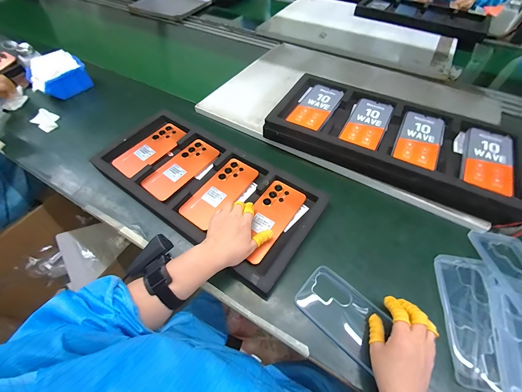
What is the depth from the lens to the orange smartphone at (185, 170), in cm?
53.9
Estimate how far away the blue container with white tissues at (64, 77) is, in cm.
69.3
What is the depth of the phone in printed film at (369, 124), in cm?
52.7
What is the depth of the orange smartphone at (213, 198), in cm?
50.2
